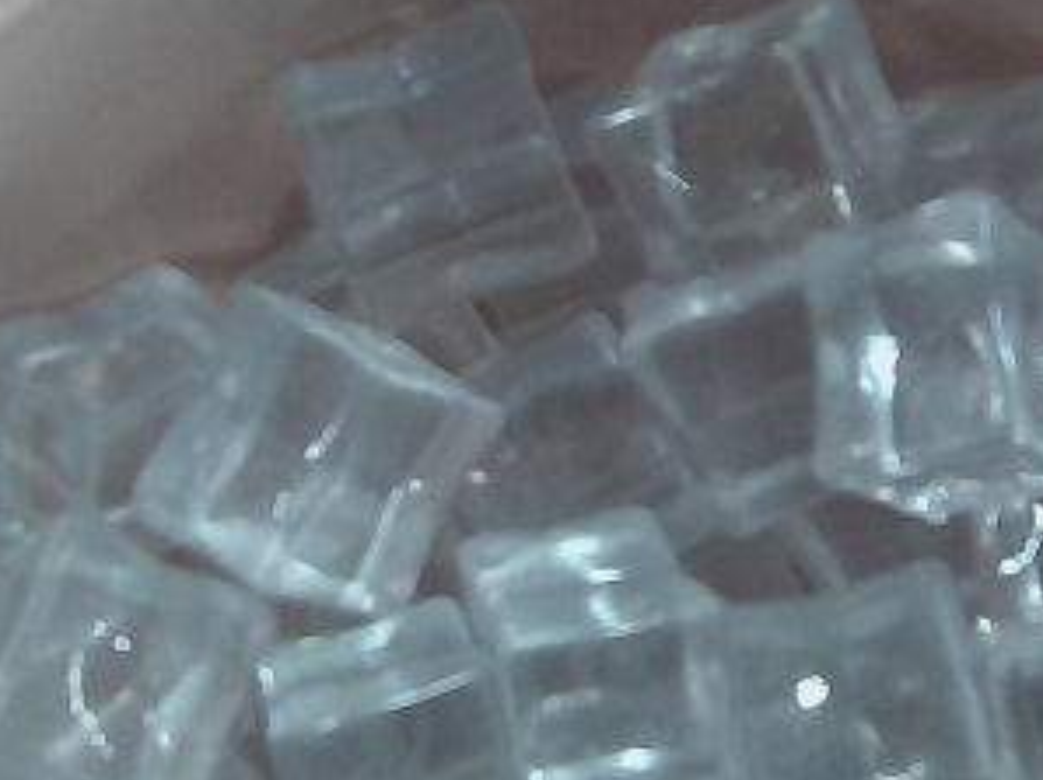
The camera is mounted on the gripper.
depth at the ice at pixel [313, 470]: 6 in
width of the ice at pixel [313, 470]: 1 in
